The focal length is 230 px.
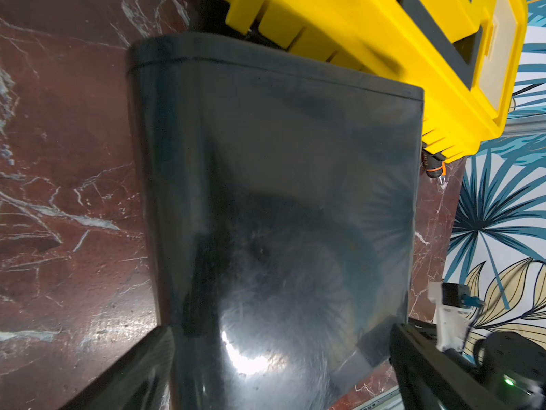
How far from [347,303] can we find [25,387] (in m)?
0.295

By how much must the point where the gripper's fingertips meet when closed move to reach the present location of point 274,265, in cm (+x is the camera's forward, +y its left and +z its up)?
(1.6, 0.2, 2.3)

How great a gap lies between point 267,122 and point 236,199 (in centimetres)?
3.5

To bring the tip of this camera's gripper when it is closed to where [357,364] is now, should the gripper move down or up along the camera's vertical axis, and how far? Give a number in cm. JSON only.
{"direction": "down", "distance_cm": 5.1}

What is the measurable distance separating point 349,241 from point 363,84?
0.279 ft

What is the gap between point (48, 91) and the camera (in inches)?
7.74

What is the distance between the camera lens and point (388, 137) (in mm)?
144

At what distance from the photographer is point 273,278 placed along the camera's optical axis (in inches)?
4.41

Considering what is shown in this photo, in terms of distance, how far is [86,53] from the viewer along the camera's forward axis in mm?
205

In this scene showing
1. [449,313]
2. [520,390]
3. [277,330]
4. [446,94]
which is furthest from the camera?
[449,313]

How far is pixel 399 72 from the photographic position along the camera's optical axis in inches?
6.94

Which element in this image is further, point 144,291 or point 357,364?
point 144,291

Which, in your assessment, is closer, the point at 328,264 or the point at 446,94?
the point at 328,264

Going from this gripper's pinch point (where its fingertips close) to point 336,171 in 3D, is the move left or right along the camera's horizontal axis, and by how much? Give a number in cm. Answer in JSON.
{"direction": "right", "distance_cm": 3.2}

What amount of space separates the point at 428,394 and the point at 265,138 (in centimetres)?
10.9

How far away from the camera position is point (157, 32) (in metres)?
0.229

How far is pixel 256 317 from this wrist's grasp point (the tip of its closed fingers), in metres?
0.017

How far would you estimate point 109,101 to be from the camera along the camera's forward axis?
8.56 inches

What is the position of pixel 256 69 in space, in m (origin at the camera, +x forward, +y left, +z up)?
(0.096, 0.007, 0.053)

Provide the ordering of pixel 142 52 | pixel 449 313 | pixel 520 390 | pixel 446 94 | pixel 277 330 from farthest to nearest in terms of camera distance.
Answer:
1. pixel 449 313
2. pixel 520 390
3. pixel 446 94
4. pixel 277 330
5. pixel 142 52

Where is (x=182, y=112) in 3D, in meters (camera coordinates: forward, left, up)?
(0.086, 0.033, 0.032)

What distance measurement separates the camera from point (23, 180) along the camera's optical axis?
0.196 metres

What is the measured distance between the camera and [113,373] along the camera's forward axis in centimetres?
6.8

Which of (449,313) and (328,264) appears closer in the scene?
(328,264)

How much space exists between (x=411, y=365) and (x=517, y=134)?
2.780 feet

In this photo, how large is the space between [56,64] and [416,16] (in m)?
0.282

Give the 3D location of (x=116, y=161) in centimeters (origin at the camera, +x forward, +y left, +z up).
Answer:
(22.6, 15.0, 3.9)
